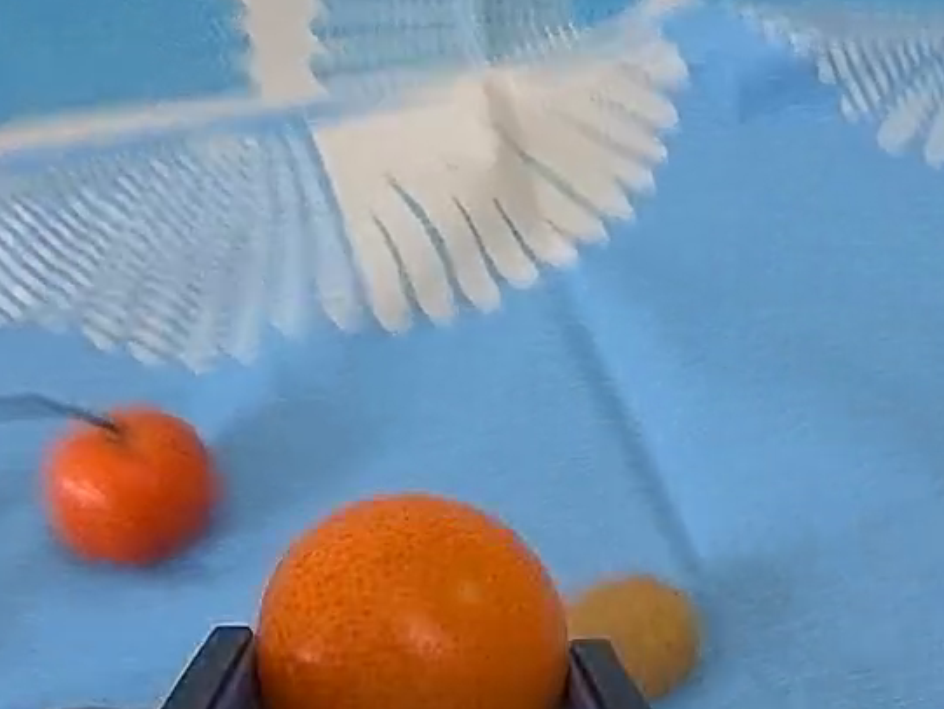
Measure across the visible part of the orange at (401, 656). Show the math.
Actual span: about 3.1 cm
Edges: (257, 656), (566, 656)
Span in pixels = 566 - 257 = 309 px
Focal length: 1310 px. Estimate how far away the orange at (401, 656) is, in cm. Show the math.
Distance from the camera = focal length * actual span / span in pixels = 1310 * 3.1 / 309 = 13.1 cm
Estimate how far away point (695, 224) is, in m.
0.367
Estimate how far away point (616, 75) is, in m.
0.415
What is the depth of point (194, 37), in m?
0.465
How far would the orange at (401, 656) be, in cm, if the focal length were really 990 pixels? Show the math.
Distance from the camera = focal length * actual span / span in pixels = 990 * 3.1 / 309 = 9.9 cm
